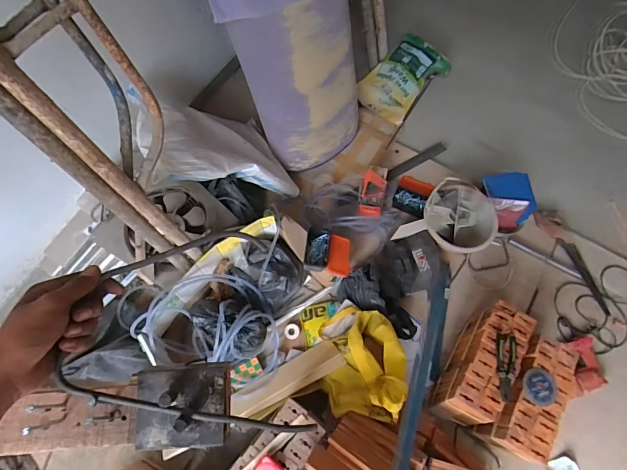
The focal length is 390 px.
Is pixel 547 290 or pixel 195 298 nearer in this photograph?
pixel 195 298

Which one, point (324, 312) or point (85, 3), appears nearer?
point (85, 3)

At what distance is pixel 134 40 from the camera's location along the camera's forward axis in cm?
116.8

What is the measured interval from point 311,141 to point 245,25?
46.9 centimetres

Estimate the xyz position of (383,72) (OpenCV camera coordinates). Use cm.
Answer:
(30.2, -70.2, 168.3)

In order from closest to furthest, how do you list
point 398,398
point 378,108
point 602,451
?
point 398,398 < point 602,451 < point 378,108

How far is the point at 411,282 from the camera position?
1384 mm

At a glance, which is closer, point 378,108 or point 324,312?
point 324,312

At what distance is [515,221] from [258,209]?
37.94 inches

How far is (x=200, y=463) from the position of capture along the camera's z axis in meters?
1.208

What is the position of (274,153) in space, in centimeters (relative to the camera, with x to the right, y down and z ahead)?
(-15.3, -31.7, 151.4)

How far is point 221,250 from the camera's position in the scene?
1.254 meters

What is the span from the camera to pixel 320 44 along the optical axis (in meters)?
1.196

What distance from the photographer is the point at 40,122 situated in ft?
2.409

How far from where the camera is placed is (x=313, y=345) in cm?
131.7

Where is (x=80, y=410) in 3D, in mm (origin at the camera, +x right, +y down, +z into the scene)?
(-250, 189, 417)

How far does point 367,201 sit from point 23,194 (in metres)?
1.110

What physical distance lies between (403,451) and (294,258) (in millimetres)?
957

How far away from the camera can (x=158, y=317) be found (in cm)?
114.6

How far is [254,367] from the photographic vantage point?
1276mm

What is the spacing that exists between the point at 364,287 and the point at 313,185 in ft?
1.522

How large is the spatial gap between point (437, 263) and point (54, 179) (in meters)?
1.316

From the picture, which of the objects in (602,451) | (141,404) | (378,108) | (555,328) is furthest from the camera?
(378,108)
